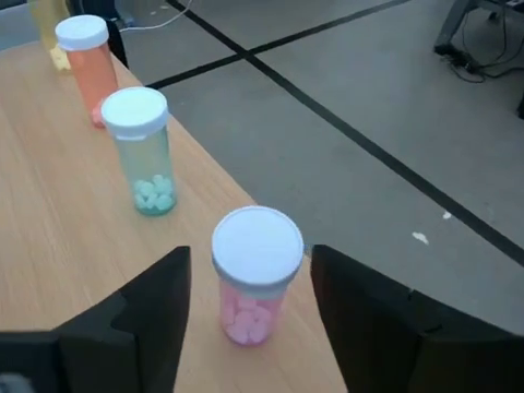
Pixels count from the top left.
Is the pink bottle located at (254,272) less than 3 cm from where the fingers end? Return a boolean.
true
